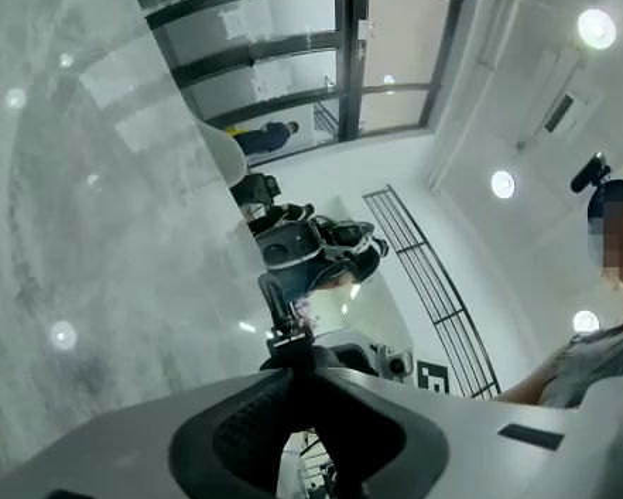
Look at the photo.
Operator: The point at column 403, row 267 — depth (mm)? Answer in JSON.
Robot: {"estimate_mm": 3687}
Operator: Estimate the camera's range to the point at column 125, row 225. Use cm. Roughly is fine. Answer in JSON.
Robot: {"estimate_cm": 12}
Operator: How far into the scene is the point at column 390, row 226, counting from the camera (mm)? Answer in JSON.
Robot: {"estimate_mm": 4132}
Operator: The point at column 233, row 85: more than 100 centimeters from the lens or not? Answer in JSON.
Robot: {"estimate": true}
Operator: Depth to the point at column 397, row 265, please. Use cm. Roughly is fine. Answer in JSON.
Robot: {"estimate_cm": 372}
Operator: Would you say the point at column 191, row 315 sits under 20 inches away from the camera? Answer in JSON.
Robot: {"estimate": true}
